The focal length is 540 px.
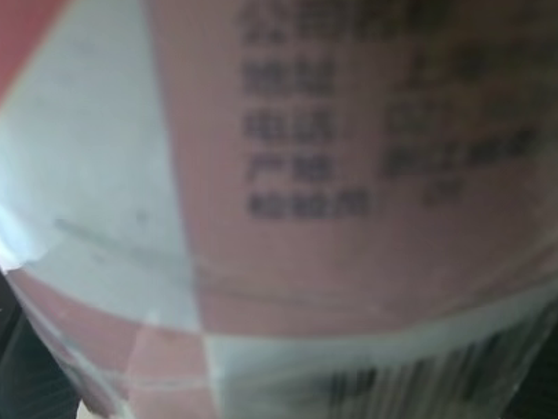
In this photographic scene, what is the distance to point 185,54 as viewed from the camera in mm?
38

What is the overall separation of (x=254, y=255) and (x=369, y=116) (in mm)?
15

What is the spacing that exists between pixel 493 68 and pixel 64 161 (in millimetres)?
35

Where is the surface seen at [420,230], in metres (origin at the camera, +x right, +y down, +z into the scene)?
(0.012, 0.002, 0.049)

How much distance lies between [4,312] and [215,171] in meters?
0.035

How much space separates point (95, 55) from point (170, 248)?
0.059ft

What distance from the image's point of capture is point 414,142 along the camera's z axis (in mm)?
44

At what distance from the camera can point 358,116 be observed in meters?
0.042

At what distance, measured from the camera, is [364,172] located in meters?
0.044

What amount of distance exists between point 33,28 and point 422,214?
0.035 m

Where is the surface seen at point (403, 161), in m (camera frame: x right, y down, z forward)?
(0.010, -0.004, 0.045)

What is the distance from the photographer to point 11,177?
0.157 feet

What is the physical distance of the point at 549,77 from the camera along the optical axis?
0.044 metres

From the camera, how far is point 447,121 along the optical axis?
43mm

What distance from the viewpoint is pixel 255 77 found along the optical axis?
3.9cm

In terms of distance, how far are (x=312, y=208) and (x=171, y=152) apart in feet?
0.041

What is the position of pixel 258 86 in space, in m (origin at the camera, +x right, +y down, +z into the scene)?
(-0.002, -0.009, 0.040)

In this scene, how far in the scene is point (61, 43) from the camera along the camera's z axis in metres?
0.038
